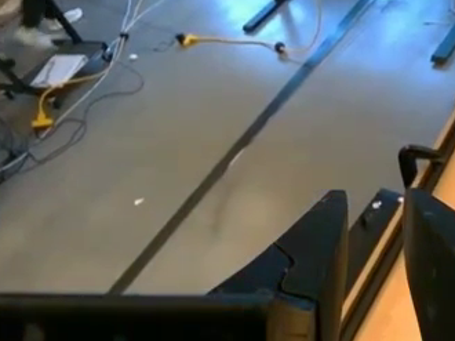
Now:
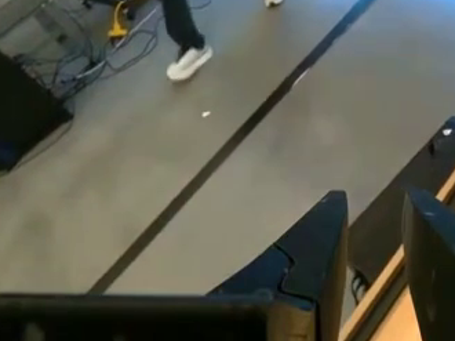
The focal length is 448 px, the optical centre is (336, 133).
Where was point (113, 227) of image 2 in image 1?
hidden
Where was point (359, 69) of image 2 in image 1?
[293, 146]
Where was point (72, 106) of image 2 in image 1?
out of view
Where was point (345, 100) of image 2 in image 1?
[281, 177]
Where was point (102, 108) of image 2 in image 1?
[22, 203]
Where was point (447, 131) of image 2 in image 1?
[376, 204]
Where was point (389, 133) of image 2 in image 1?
hidden
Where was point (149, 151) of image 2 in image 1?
[75, 246]
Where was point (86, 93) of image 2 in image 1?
[3, 188]
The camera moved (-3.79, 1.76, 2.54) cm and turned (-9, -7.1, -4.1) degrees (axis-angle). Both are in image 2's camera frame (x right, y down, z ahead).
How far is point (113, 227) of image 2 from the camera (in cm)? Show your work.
In image 1: hidden, so can't triangulate
Estimated depth ~ 195.7 cm
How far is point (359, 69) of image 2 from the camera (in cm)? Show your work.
In image 1: (293, 146)
Lens distortion: small
Without the rotation = (293, 146) rotated by (9, 7.1, 4.1) degrees = (350, 74)
Parallax in x = 350 - 359 = -9 px, too small to triangulate
Estimated depth ~ 212.5 cm
